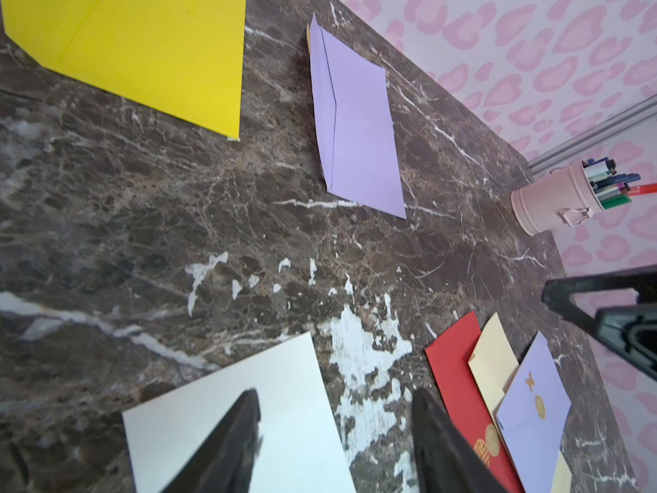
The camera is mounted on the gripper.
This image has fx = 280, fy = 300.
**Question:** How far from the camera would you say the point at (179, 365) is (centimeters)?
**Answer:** Looks like 15.4 centimeters.

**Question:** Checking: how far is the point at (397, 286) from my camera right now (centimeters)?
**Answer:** Around 27.3 centimeters.

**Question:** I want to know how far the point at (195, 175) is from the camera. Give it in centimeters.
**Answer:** Somewhere near 19.2 centimeters.

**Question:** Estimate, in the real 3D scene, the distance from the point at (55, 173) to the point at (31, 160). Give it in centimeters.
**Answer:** Best guess: 1.1 centimeters.

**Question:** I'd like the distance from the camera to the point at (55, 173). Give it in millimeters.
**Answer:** About 150 millimeters from the camera.

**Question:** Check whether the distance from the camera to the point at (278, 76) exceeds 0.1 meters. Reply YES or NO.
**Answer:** YES.

